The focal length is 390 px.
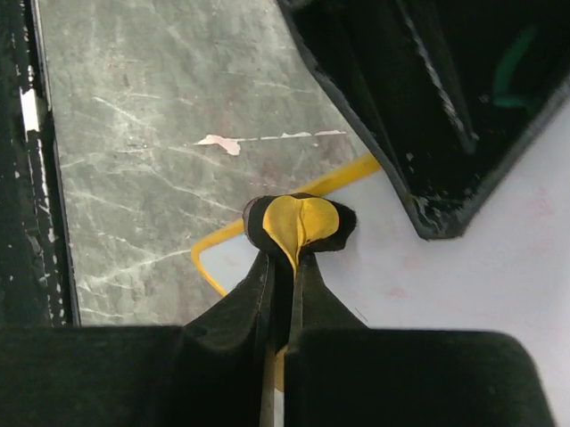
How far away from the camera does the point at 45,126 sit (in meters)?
0.29

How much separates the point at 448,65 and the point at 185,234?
25.4cm

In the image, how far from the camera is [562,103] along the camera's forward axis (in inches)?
2.82

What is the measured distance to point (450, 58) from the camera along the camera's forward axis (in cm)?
7.9

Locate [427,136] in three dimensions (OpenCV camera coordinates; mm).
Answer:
(35, -19, 94)

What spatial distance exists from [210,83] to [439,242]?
22.4cm

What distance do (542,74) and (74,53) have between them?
31.3 centimetres

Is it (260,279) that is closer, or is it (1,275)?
(260,279)

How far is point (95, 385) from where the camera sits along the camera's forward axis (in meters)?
0.03

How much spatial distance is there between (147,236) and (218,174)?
0.07 m

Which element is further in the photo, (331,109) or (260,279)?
(331,109)

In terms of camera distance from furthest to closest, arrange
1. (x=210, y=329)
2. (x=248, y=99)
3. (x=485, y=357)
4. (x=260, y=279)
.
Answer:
(x=248, y=99) → (x=260, y=279) → (x=210, y=329) → (x=485, y=357)

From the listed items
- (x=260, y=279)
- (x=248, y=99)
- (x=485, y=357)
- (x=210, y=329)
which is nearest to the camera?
(x=485, y=357)

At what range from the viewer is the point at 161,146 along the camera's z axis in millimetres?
298

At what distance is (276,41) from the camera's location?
0.965 feet

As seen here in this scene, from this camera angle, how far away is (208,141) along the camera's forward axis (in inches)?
11.75

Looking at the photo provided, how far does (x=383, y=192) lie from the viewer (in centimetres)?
13.2

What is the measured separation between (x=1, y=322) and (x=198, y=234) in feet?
0.53

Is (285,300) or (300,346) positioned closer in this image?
(300,346)

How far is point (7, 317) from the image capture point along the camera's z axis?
30.1cm

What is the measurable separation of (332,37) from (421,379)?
7.7 cm

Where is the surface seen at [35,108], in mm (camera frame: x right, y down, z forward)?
(-183, -78, 292)

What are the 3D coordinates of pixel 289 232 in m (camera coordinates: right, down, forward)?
(0.002, 0.006, 0.127)
